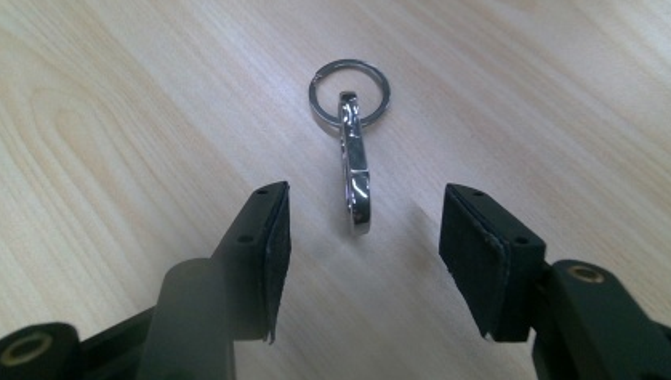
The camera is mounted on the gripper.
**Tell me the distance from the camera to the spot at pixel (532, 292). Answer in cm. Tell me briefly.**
Its depth is about 7.0 centimetres.

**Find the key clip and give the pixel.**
(353, 149)

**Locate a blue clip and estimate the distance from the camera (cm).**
The camera can't see the blue clip from here.

